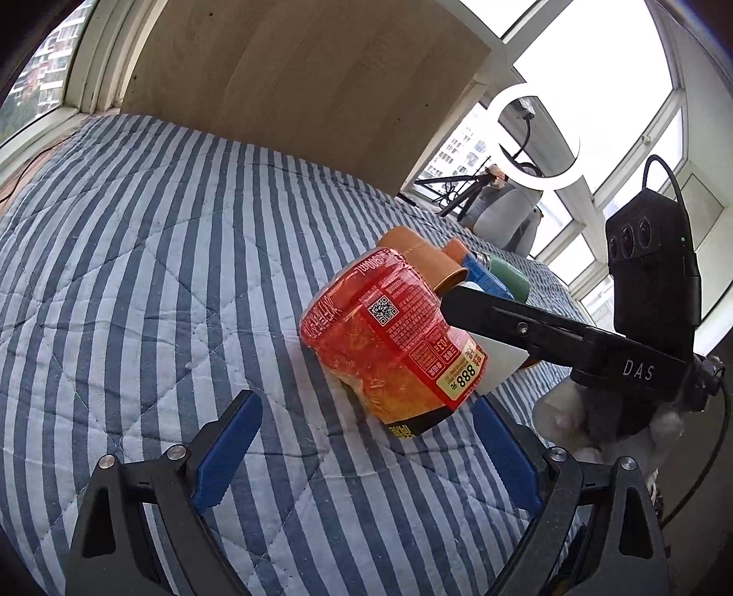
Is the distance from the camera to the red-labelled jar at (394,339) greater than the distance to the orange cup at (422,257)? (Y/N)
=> N
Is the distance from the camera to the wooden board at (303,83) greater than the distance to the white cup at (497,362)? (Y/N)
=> Y
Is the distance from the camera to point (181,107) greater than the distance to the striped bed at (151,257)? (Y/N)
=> Y
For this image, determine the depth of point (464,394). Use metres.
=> I'd say 0.143m.
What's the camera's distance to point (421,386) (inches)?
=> It's about 5.6in away.
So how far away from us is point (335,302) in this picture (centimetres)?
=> It's roughly 15.0cm from the lens.
